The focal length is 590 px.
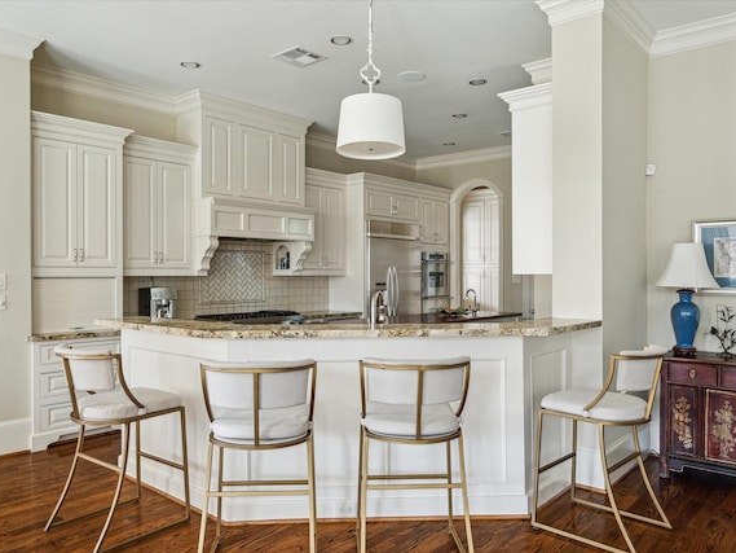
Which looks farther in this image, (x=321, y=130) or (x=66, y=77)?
(x=321, y=130)

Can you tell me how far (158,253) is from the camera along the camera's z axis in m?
5.07

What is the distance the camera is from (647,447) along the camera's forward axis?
161 inches

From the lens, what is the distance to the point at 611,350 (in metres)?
3.66

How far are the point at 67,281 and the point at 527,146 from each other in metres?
3.57

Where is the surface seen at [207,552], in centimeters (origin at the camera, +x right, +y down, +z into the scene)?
(-72, 123, 262)

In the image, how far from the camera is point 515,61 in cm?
455

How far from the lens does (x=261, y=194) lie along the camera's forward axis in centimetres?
568

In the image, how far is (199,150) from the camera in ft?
17.1

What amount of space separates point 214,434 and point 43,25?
3.09 m

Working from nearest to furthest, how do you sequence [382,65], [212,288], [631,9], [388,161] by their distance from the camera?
[631,9] < [382,65] < [212,288] < [388,161]

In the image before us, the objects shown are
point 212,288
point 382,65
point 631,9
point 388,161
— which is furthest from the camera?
point 388,161

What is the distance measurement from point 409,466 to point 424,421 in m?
0.62

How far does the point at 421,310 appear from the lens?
7277 mm

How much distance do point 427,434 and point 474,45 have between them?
2.96 meters

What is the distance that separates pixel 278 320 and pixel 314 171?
5.55 feet

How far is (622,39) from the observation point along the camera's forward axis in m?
3.80

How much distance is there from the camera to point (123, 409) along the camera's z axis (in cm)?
273

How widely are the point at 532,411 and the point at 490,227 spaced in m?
5.64

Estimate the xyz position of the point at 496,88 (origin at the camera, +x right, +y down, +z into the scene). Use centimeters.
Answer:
(112, -164, 519)

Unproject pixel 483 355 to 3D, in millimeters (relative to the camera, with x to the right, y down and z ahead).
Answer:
(590, 405, 3037)

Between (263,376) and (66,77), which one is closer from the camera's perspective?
(263,376)

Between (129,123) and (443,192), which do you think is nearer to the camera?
(129,123)
